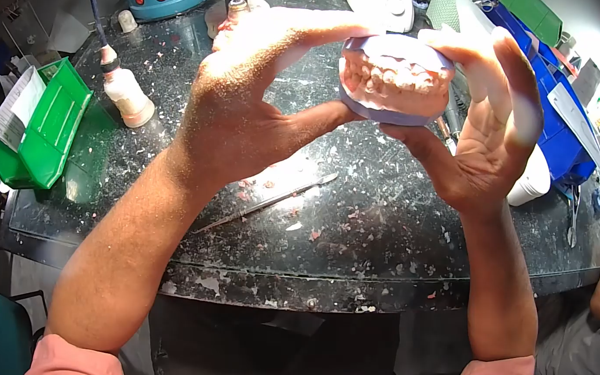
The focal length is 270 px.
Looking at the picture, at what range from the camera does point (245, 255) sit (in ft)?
0.802

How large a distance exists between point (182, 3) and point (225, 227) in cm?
41.0

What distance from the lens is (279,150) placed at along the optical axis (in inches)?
6.15

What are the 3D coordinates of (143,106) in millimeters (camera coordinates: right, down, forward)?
(-184, -104, 273)

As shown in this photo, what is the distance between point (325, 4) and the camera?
0.419m

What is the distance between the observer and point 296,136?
157 millimetres

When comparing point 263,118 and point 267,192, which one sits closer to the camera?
point 263,118

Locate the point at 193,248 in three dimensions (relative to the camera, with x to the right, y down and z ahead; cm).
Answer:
(-10.2, 5.8, 24.1)

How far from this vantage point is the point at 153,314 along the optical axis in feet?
1.482

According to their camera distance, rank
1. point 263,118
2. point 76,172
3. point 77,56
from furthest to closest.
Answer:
1. point 77,56
2. point 76,172
3. point 263,118

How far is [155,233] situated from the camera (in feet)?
0.559

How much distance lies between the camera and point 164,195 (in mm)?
166

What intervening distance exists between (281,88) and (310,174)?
0.407 feet

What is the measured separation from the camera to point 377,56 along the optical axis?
4.72 inches

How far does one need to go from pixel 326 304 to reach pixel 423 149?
0.166 m

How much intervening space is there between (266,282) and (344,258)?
0.079 metres

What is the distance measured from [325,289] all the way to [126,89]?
0.986ft

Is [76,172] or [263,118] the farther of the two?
[76,172]

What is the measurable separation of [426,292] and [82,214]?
1.311 feet

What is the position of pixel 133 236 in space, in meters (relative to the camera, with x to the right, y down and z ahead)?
(-0.120, 0.033, 0.165)

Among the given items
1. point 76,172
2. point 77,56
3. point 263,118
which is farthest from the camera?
point 77,56

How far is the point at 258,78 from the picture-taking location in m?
0.119
